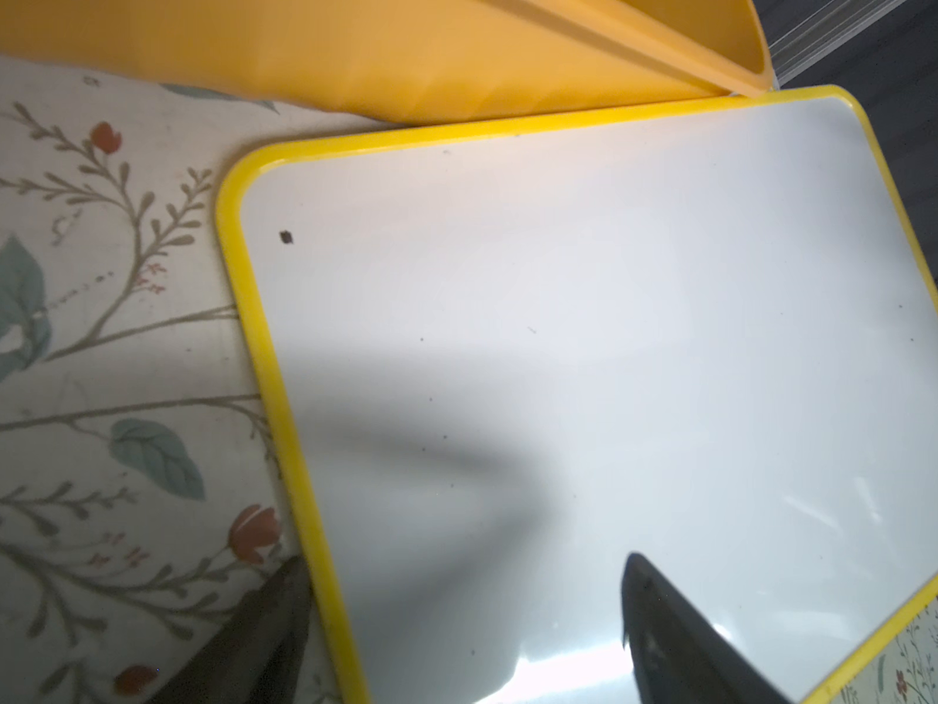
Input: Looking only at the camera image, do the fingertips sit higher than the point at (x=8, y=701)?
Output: yes
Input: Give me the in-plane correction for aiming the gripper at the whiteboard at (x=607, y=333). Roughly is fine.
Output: right: 2 inches, then up: 1 inch
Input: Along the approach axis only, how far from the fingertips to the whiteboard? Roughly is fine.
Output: approximately 2 inches
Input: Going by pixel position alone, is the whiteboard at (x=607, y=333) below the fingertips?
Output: no
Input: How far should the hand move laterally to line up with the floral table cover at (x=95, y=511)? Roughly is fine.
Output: left: 3 inches
